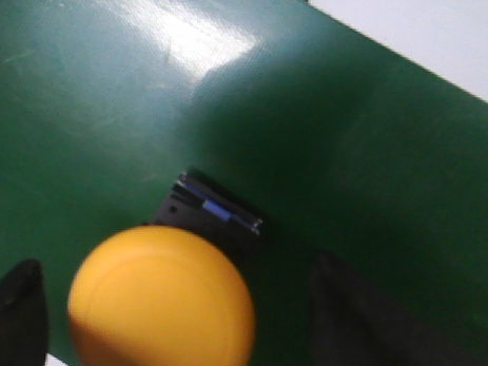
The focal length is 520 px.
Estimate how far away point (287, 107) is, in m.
0.168
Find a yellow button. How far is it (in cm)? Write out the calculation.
Pixel: (161, 310)
Opposite edges: (70, 321), (254, 321)
Size in pixels = 254 - 70 = 184 px
Physical size: about 4.2 cm
Depth = focal length * physical size / size in pixels = 520 * 4.2 / 184 = 11.9 cm
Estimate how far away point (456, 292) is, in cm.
16.6
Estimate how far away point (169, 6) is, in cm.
17.0
